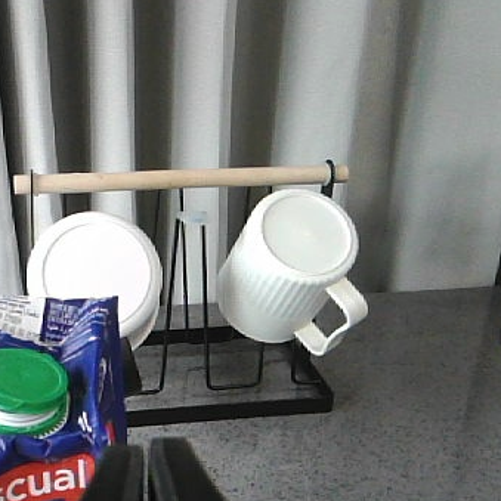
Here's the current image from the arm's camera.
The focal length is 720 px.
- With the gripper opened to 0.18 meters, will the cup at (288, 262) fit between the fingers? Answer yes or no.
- Yes
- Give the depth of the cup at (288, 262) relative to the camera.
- 48.3 centimeters
